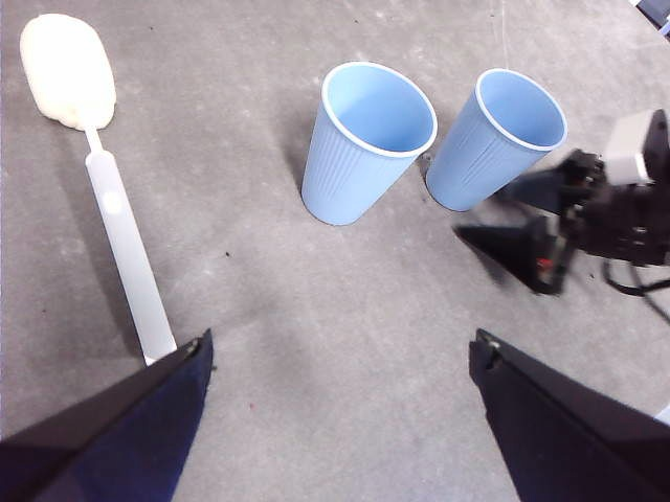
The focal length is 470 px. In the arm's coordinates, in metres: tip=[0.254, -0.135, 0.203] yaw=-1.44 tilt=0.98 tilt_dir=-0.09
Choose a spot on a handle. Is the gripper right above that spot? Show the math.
Handle: at (157, 340)
Going straight down, the gripper lands at: (245, 468)
Offset right in the picture ~ -0.064 m
Offset up in the picture ~ 0.068 m
Picture right, in the arm's axes = (cos(yaw), sin(yaw)) = (cos(-1.44), sin(-1.44)) = (0.130, -0.991)
Picture up, in the arm's axes = (-sin(yaw), cos(yaw)) = (0.991, 0.130)
Move = offset right * picture right + offset up * picture up = -0.064 * (0.130, -0.991) + 0.068 * (0.991, 0.130) = (0.059, 0.072) m
Target = tip + move = (0.254, -0.135) + (0.059, 0.072) = (0.313, -0.063) m
Length of the move = sqrt(0.059**2 + 0.072**2) = 0.093 m
Lined up (within 0.02 m)? 0.093 >= 0.02, so no
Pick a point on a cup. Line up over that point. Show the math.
Cup: at (375, 124)
Going straight down, the gripper lands at: (245, 468)
Offset right in the picture ~ 0.067 m
Offset up in the picture ~ 0.245 m
Picture right, in the arm's axes = (cos(yaw), sin(yaw)) = (cos(-1.44), sin(-1.44)) = (0.130, -0.991)
Picture up, in the arm's axes = (-sin(yaw), cos(yaw)) = (0.991, 0.130)
Move = offset right * picture right + offset up * picture up = 0.067 * (0.130, -0.991) + 0.245 * (0.991, 0.130) = (0.252, -0.035) m
Target = tip + move = (0.254, -0.135) + (0.252, -0.035) = (0.506, -0.170) m
Length of the move = sqrt(0.252**2 + (-0.035)**2) = 0.254 m
Lined up to begin with (within 0.02 m)? 0.254 >= 0.02, so no
